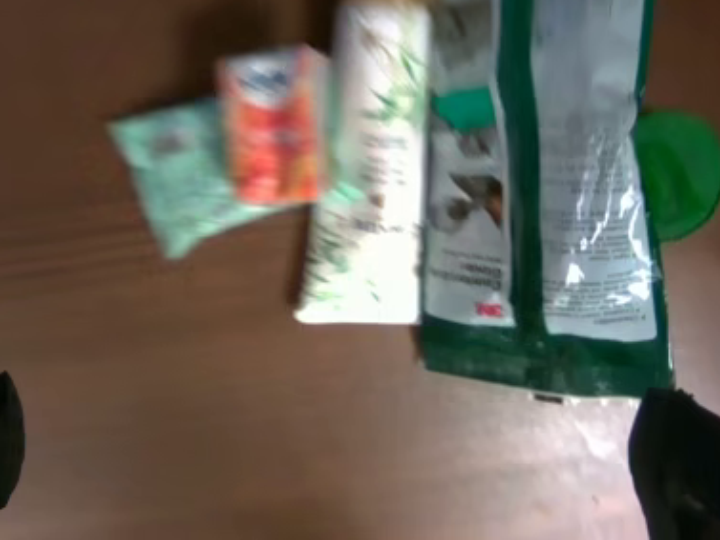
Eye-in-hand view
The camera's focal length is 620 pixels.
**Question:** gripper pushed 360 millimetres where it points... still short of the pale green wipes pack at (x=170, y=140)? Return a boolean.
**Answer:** false

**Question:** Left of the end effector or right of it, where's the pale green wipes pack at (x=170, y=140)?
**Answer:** left

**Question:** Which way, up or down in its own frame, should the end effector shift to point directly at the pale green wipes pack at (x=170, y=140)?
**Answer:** down

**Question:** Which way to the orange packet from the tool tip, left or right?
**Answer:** left

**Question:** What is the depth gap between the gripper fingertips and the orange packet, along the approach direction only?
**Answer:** 225 millimetres

